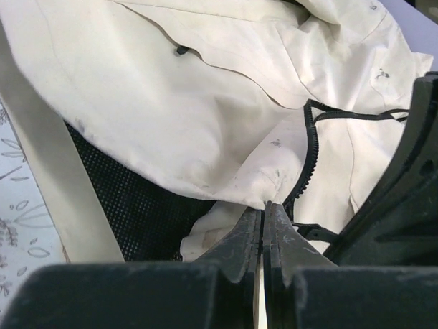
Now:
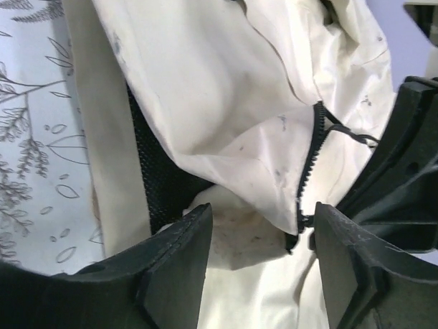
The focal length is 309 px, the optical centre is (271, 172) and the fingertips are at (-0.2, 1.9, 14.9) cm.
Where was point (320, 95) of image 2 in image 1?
[311, 93]
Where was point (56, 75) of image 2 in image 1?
[12, 165]
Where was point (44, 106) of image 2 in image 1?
[6, 191]
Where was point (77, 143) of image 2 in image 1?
[40, 211]
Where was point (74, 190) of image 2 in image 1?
[45, 249]
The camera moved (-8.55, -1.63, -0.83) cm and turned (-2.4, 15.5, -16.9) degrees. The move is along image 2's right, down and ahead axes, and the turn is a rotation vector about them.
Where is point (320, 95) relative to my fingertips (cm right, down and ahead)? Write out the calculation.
In image 1: (311, 93)
Lens distortion: small
Corrected for the turn = (311, 93) rotated by (2.4, -15.5, 16.9) degrees = (251, 83)
Parallax in x = 251 - 320 = -69 px
Pixels from centre = 251 - 271 = -20 px
Depth = (focal length × move right - pixels from centre × move ahead) / parallax = (309 × (-8.55) - (-20) × (-0.83)) / (-69) = (-2641.95 - 16.6) / (-69) = -2658.55 / (-69) = 38.5 cm
Right of the camera = (x - centre x) × depth / focal length = (320 - 271) × 38.5 / 309 = 6.1 cm
Down from the camera = (y - centre y) × depth / focal length = (95 - 172) × 38.5 / 309 = -9.6 cm
Offset = (right, down, depth) - fingertips = (6.1, -9.6, 38.5) - (-0.2, 1.9, 14.9) = (6.3, -11.5, 23.6) cm
Would closing now pinch that exact spot? no
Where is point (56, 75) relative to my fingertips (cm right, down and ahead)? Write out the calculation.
In image 1: (12, 165)
Lens distortion: small
Corrected for the turn = (12, 165) rotated by (2.4, -15.5, 16.9) degrees = (-158, 30)
Parallax in x = -158 - 56 = -214 px
Pixels from centre = -158 - 271 = -429 px
Depth = (focal length × move right - pixels from centre × move ahead) / parallax = (309 × (-8.55) - (-429) × (-0.83)) / (-214) = (-2641.95 - 356.07) / (-214) = -2998.02 / (-214) = 14.0 cm
Right of the camera ≈ -9.9 cm
Down from the camera ≈ -4.5 cm
Offset = (right, down, depth) - fingertips = (-9.9, -4.5, 14.0) - (-0.2, 1.9, 14.9) = (-9.7, -6.4, -0.9) cm
Would closing now pinch that exact spot? no
